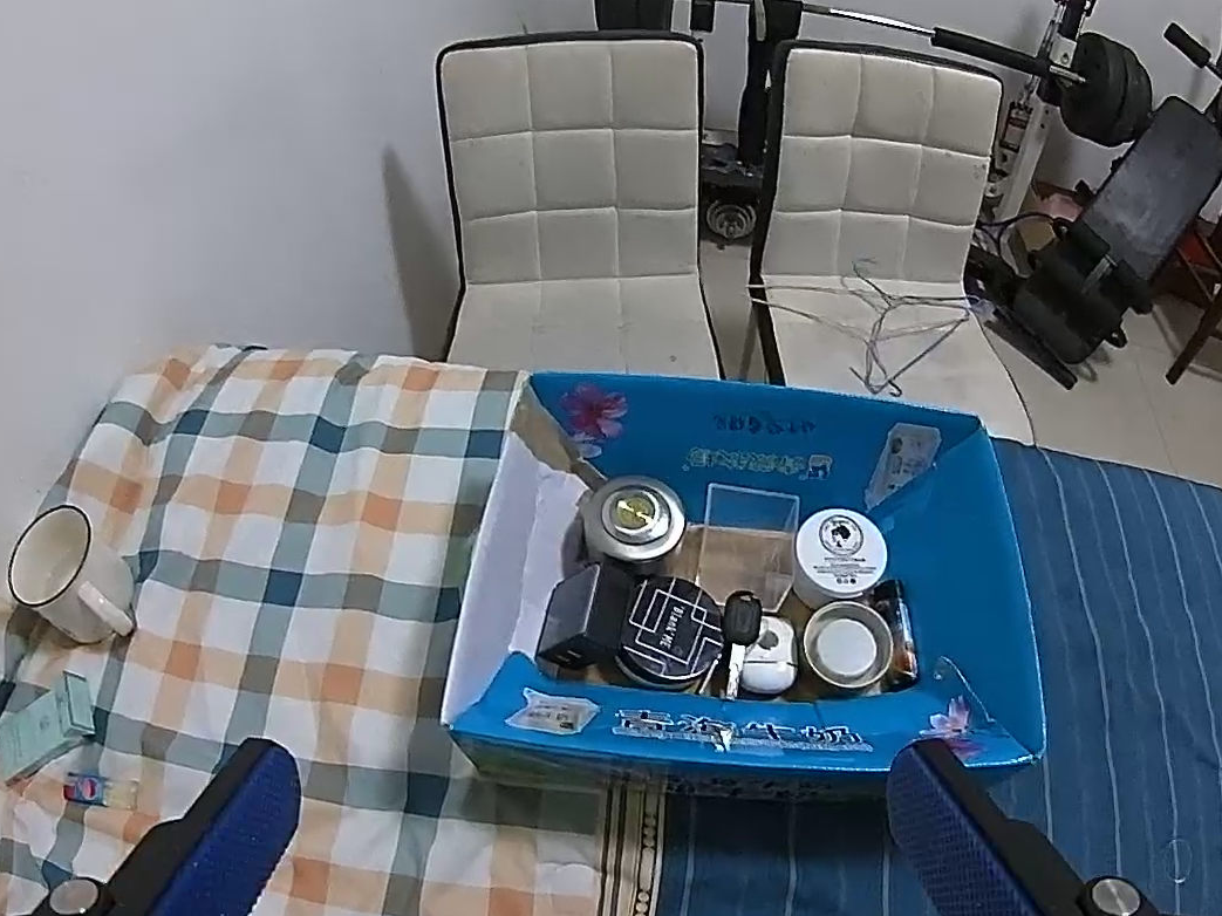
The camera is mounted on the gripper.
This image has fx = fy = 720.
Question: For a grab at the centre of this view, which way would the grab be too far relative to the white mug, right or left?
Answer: Right

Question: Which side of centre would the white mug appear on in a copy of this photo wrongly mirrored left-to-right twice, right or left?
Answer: Left

